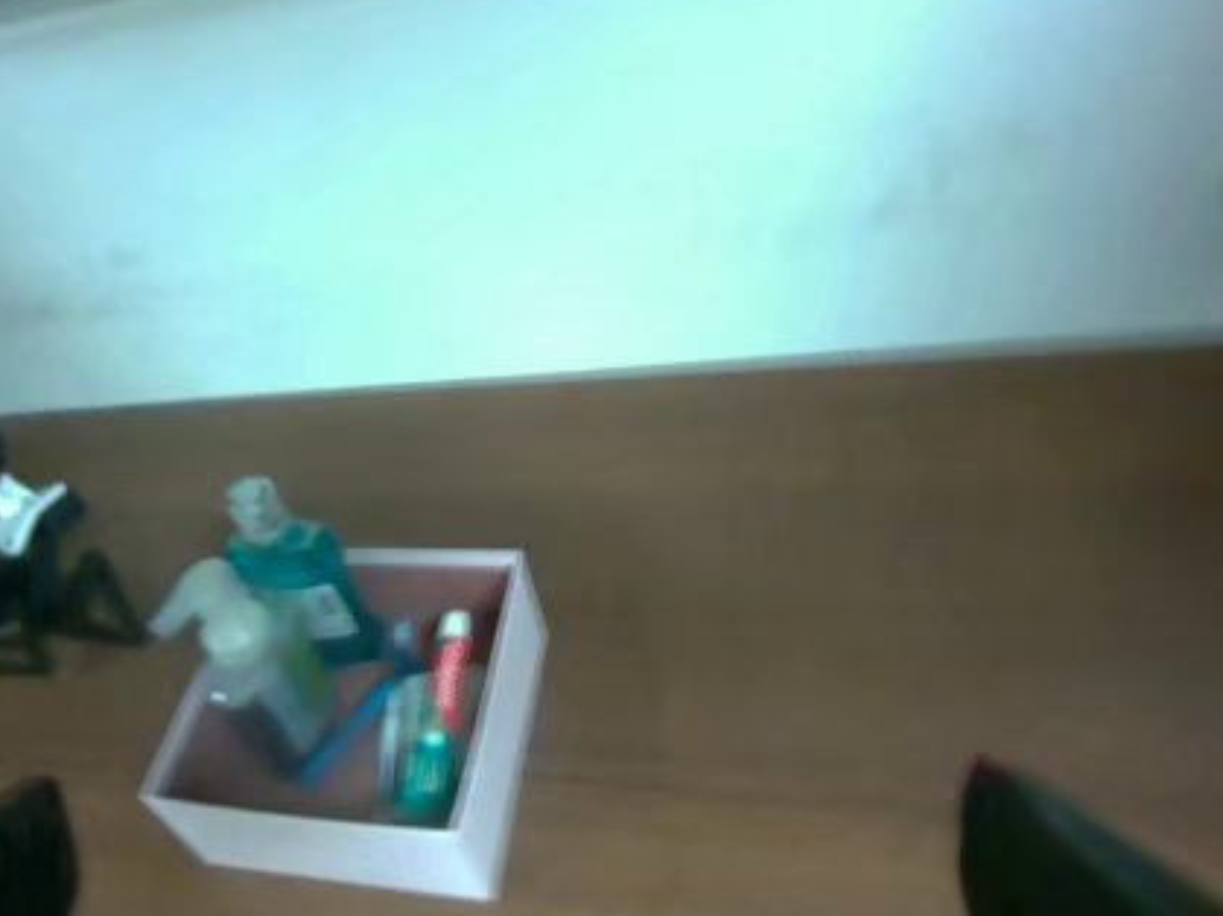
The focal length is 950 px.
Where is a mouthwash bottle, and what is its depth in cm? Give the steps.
Location: (284, 546)
Opposite edges: (276, 599), (338, 537)
Span in pixels = sqrt((338 - 276)^2 + (599 - 537)^2) = 88 px
Real span: about 5.8 cm
Distance from the camera = focal length * real span / span in pixels = 950 * 5.8 / 88 = 62.6 cm
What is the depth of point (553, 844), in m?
0.562
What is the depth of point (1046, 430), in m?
0.700
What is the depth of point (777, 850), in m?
0.531
